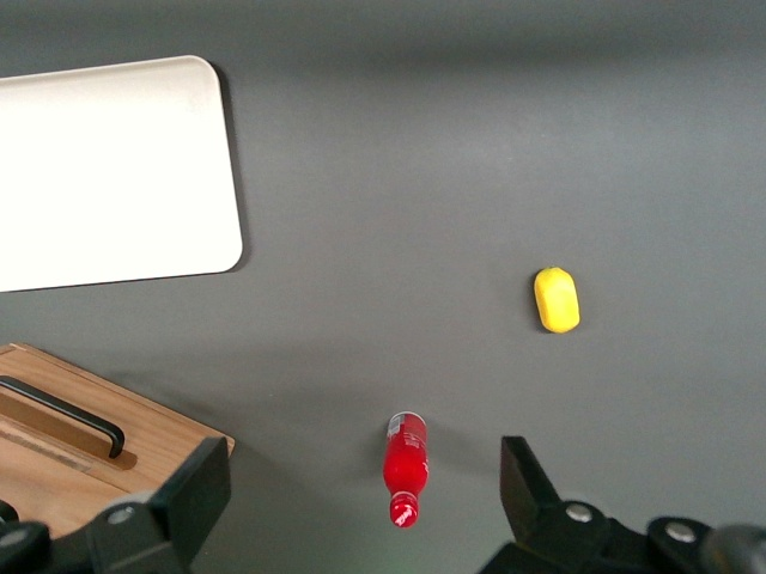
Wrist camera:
Operator: What gripper opening do I need for the yellow lemon? Answer in mm. Digits only.
Robot: 50
Operator: Depth comparison between the coke bottle and the cream-white tray: which is farther?
Robot: cream-white tray
Operator: What is the maximum extent of the yellow lemon? Answer in mm. Digits only.
Robot: 81
Operator: dist the coke bottle at (406, 465) to the wooden two-drawer cabinet at (83, 441)? Answer in mm. Digits only.
Robot: 358
